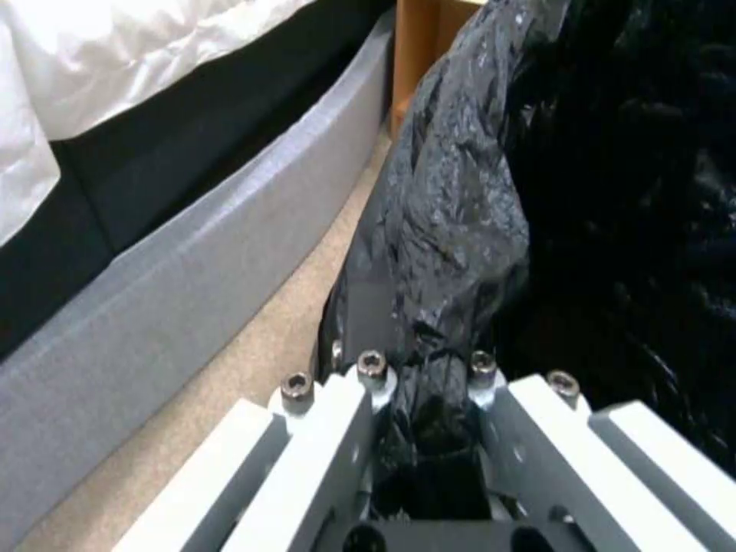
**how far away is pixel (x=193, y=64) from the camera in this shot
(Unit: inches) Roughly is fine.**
Approx. 17 inches

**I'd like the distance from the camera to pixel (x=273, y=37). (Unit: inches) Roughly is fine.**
Approx. 22 inches

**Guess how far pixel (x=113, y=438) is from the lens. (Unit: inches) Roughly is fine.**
Approx. 19 inches

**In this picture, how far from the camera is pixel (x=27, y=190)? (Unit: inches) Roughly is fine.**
Approx. 12 inches

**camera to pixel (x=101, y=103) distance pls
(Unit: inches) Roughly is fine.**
Approx. 14 inches

